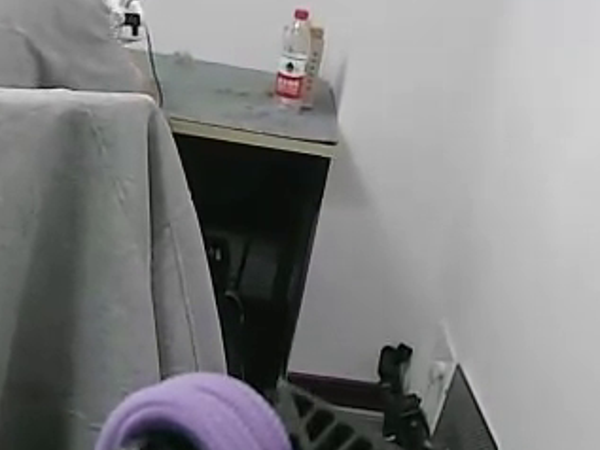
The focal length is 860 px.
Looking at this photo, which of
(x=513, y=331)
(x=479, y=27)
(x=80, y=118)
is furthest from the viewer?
(x=479, y=27)

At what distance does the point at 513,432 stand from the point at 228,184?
0.947 metres

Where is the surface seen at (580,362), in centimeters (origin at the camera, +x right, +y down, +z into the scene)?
(36.8, 18.0, 111.6)

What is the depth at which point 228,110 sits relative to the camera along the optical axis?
1772 millimetres

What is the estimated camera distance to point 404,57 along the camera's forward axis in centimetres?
178.9

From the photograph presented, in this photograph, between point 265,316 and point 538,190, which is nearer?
point 538,190

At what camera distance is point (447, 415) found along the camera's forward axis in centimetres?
156.4

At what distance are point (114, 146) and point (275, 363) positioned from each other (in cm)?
133.8

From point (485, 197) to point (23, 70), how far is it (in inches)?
36.87

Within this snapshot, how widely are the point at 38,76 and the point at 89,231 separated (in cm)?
24.3

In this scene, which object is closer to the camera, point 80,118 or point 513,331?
point 80,118

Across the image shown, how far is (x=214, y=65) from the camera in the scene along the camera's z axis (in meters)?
2.046

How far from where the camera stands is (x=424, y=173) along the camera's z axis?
1.835 meters

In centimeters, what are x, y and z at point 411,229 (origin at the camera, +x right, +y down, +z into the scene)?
(24.5, 1.1, 187.3)

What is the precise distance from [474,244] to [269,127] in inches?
18.30

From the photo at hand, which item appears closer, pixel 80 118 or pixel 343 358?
pixel 80 118

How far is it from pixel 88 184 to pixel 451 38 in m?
1.133

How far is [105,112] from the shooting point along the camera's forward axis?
0.789m

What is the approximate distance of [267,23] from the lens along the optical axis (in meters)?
1.989

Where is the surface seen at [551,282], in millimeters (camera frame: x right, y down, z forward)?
(369, 85, 1250)

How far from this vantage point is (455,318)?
165.3cm

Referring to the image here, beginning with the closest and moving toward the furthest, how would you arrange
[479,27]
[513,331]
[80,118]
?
[80,118] < [513,331] < [479,27]

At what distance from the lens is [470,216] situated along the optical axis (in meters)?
1.678
